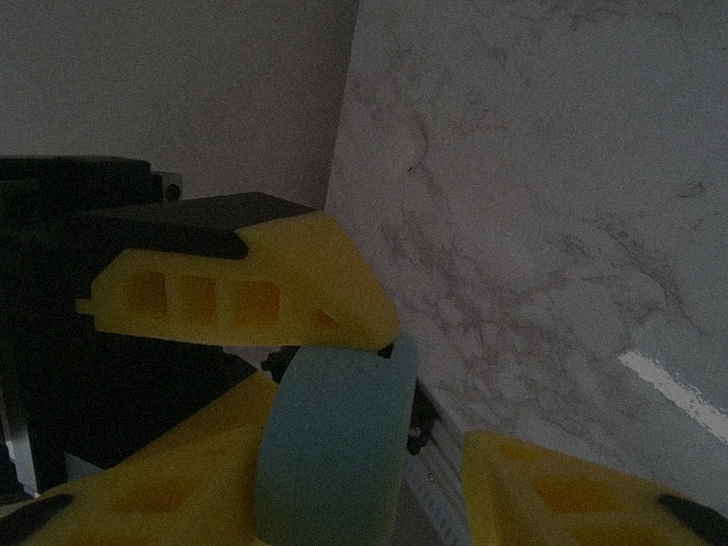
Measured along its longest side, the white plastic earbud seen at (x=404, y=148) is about 5 centimetres.
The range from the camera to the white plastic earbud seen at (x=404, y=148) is 45 centimetres.
